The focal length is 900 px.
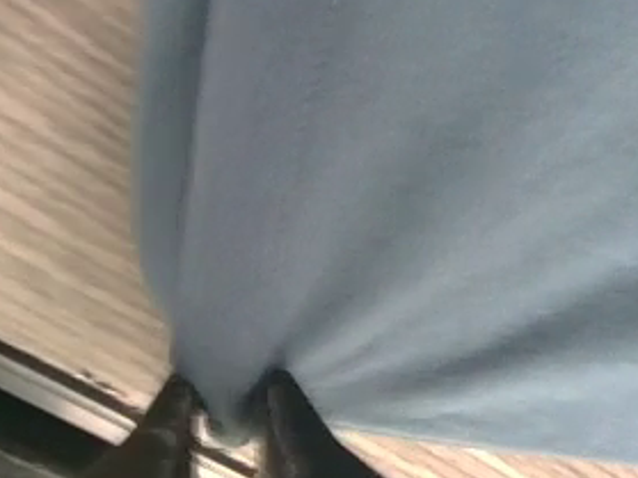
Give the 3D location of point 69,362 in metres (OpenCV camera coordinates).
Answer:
(-0.041, 0.020, 0.143)

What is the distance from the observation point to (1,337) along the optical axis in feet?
0.46

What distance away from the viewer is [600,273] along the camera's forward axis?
141mm

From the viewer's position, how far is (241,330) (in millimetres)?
137

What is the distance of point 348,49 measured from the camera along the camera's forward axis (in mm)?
116

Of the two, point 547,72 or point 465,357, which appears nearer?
point 547,72

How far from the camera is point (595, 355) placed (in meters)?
0.15

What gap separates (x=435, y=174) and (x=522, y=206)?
0.049 feet

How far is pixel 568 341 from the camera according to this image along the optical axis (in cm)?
14.7

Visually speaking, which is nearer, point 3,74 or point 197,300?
point 3,74

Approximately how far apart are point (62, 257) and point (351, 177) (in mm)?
44

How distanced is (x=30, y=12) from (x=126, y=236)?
0.04 metres

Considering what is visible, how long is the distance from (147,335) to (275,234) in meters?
0.03

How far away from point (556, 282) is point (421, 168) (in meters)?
0.03

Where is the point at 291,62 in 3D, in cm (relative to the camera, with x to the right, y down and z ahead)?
(-0.4, -2.2, 11.6)

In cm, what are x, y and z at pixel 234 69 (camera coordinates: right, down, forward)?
(-1.1, -2.1, 11.5)

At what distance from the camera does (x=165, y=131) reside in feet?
0.39

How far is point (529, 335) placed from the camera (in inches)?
5.73

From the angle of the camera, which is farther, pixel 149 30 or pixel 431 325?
pixel 431 325

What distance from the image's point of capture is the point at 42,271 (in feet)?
0.43

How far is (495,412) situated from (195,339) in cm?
5.5
